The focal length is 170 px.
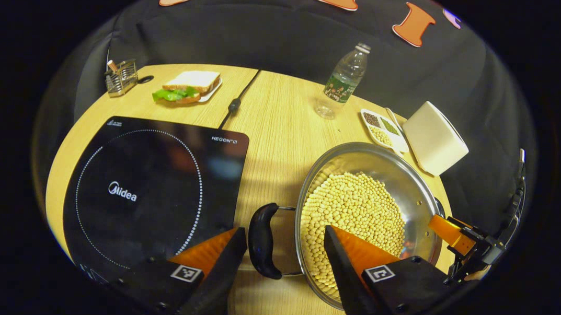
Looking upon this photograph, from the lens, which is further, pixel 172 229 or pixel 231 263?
pixel 172 229

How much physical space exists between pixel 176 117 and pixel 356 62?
394 mm

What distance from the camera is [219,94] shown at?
359 millimetres

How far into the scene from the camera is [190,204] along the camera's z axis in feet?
0.49

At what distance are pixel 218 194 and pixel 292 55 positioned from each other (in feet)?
1.81

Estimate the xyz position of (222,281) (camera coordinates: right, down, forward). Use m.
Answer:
(-0.036, 0.087, 0.072)

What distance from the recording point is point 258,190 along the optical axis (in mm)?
224

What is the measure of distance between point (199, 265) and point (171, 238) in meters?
0.07

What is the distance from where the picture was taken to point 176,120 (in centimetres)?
27.4

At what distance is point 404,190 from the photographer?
24.4cm

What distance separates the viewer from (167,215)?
134 mm

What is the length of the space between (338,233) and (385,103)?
0.73m

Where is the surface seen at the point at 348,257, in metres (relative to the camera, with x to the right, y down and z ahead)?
(0.047, 0.078, 0.089)

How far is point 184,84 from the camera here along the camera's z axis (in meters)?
0.29

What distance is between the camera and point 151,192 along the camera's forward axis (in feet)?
0.46

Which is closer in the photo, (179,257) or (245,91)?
(179,257)

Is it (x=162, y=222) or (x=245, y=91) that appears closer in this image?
(x=162, y=222)
